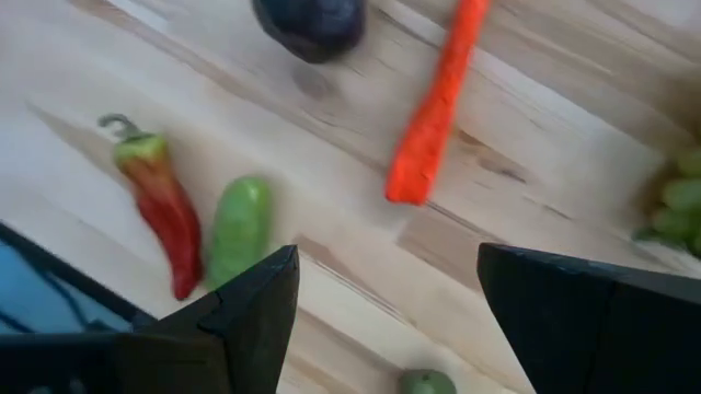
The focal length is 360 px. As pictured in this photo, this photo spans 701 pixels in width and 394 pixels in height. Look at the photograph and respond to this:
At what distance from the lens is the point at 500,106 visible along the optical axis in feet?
0.692

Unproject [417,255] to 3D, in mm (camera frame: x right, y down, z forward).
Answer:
(43, 40, 248)

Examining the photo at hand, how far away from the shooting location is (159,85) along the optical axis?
0.252 m

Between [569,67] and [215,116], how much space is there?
0.743 feet

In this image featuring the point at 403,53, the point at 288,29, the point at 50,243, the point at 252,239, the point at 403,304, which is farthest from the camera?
the point at 50,243

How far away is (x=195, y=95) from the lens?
9.77 inches

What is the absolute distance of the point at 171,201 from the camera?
0.807 ft

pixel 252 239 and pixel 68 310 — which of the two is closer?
pixel 252 239

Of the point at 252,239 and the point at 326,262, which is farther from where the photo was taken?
the point at 326,262

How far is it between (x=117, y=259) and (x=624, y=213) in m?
0.384

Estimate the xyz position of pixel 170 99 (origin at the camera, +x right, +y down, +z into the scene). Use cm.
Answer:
(-13.4, -7.1, 25.3)

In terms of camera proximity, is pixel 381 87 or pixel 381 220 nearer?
pixel 381 87

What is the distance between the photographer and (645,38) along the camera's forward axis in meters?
0.187

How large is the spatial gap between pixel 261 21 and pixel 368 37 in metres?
0.065

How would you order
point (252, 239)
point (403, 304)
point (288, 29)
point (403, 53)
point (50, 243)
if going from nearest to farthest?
point (288, 29) < point (403, 53) < point (252, 239) < point (403, 304) < point (50, 243)

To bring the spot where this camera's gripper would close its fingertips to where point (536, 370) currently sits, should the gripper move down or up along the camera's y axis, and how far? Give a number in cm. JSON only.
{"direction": "down", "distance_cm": 2.0}

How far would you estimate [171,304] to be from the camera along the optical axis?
306 millimetres

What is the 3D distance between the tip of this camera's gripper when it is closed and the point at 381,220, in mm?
137

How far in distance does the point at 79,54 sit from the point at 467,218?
303 mm

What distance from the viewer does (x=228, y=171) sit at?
0.850 feet

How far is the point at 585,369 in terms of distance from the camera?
0.063m

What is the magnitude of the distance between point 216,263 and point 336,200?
0.304 feet

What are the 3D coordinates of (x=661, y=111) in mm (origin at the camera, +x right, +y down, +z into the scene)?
(169, -48, 195)

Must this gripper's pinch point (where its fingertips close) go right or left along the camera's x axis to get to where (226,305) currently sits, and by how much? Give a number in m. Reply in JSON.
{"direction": "left", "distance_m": 0.035}

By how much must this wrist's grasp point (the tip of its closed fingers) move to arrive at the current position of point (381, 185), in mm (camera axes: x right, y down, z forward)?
(6, -27, 130)

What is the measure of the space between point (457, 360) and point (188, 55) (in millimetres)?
293

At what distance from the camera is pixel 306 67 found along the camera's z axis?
0.228 meters
